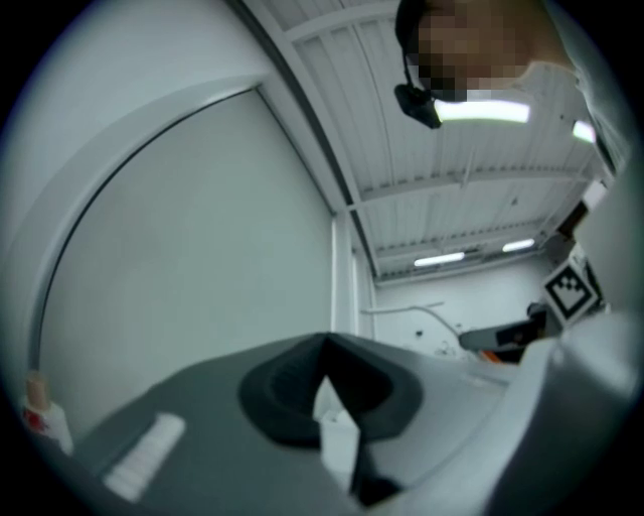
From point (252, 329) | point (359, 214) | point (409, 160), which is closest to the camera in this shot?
point (252, 329)

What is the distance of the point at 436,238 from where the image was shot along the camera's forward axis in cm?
267.8

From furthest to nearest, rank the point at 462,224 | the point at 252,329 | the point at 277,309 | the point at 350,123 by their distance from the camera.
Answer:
the point at 462,224
the point at 350,123
the point at 277,309
the point at 252,329

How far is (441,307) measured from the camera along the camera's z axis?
3.333 meters

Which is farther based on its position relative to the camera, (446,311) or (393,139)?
(446,311)

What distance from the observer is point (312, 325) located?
0.930m

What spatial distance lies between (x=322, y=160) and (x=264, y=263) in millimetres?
1110

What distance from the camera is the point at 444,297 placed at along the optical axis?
11.116 feet

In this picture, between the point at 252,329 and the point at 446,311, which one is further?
the point at 446,311

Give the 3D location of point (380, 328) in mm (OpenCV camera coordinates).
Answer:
(1593, 1925, 3774)

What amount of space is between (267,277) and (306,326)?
0.421m

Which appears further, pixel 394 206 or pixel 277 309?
pixel 394 206

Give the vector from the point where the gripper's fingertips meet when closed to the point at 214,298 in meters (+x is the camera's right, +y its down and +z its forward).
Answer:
(-0.333, 0.071, 0.284)

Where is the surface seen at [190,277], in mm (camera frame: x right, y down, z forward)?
(-360, 55, 336)

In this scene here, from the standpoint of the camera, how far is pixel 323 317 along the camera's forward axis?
110.9 cm

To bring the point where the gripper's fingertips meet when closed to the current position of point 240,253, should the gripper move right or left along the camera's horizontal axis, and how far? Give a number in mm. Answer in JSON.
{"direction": "left", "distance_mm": 308}

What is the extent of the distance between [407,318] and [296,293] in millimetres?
3958

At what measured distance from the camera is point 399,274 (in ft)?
13.354

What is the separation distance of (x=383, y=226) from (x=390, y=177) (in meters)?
0.950

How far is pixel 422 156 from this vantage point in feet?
4.430

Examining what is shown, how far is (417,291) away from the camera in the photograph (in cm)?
375.8

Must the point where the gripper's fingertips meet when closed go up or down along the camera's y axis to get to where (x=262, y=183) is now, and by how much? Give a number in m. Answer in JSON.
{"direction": "up", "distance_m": 0.418}

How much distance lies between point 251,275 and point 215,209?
27.2 cm

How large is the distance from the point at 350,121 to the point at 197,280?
65.70 inches

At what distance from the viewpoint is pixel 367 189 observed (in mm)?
1849

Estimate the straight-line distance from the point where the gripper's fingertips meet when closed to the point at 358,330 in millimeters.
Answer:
2203

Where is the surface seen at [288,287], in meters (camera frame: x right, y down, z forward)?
(-0.176, 0.156, 0.763)
